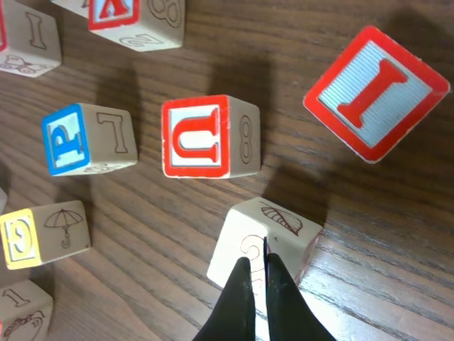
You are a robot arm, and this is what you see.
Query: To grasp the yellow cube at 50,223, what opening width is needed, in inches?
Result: 1.2 in
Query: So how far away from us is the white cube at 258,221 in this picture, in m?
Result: 0.108 m
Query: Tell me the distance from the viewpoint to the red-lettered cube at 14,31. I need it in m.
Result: 0.164 m
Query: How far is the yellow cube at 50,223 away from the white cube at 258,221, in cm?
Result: 12.5 cm
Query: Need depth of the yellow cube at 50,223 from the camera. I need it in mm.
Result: 164 mm
